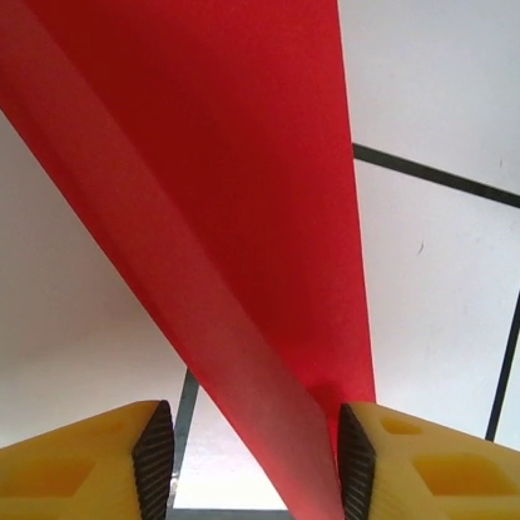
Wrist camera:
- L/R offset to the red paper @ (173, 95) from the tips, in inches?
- left: 0.7 in
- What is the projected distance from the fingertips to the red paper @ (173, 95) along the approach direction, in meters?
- approximately 0.047 m
